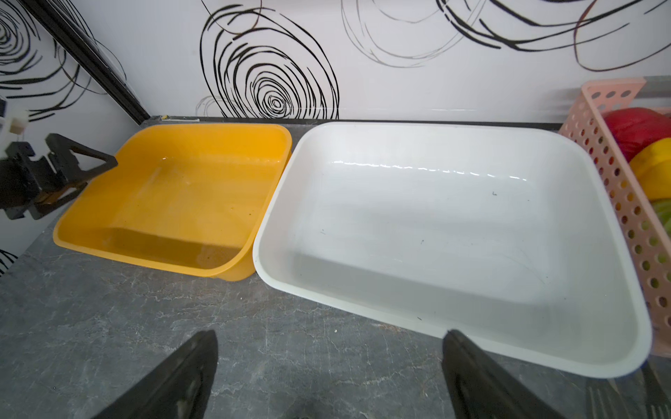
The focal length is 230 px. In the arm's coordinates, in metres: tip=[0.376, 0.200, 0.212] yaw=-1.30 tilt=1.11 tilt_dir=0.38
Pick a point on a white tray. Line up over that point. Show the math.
White tray: at (434, 229)
Spot straight below the gripper: (368, 374)
Gap right in the picture ≈ 0.103 m
Gap up in the picture ≈ 0.154 m
Picture right, in the arm's axes = (cos(yaw), sin(yaw)) = (cos(-1.30), sin(-1.30)) = (0.267, -0.964)
Picture up, in the arm's axes = (-sin(yaw), cos(yaw)) = (0.964, 0.267)
Move = gap right × picture right + gap up × picture up = 0.103 × (0.267, -0.964) + 0.154 × (0.964, 0.267) = (0.176, -0.058) m
New position = tip + move = (0.376, 0.200) + (0.176, -0.058) = (0.552, 0.142) m
Length of the move = √(0.176² + (-0.058)²) = 0.185 m
Lined up already (within 0.02 m)? 0.185 ≥ 0.02, so no
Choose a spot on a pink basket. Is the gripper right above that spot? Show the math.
Pink basket: at (604, 92)
Spot straight below the gripper: (368, 374)
Gap right in the picture ≈ 0.325 m
Gap up in the picture ≈ 0.273 m
Picture right, in the arm's axes = (cos(yaw), sin(yaw)) = (cos(-1.30), sin(-1.30)) = (0.267, -0.964)
Picture up, in the arm's axes = (-sin(yaw), cos(yaw)) = (0.964, 0.267)
Move = gap right × picture right + gap up × picture up = 0.325 × (0.267, -0.964) + 0.273 × (0.964, 0.267) = (0.350, -0.240) m
New position = tip + move = (0.376, 0.200) + (0.350, -0.240) = (0.726, -0.040) m
Length of the move = √(0.350² + (-0.240)²) = 0.424 m
Lined up (within 0.02 m)? 0.424 ≥ 0.02, so no
